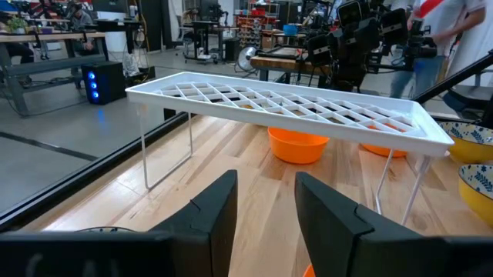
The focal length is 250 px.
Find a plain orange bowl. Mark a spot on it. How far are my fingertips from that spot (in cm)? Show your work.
Where the fingertips would meet: pixel (271, 184), depth: about 11.0 cm
Plain orange bowl: pixel (296, 146), depth: about 44.1 cm
Forward = object depth - fingertip depth = 44.1 - 11.0 = 33.1 cm
Right of the fingertips: about 7.5 cm
Down from the fingertips: about -0.9 cm
Distance = sqrt(forward^2 + right^2 + down^2) = sqrt(33.1^2 + 7.5^2 + (-0.9)^2) = 34.0 cm
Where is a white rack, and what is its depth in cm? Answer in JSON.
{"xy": [375, 120], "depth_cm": 28.1}
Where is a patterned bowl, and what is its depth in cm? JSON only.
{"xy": [471, 150], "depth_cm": 47.4}
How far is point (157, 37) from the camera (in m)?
4.136
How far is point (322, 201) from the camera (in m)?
0.078
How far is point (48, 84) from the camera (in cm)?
313.1
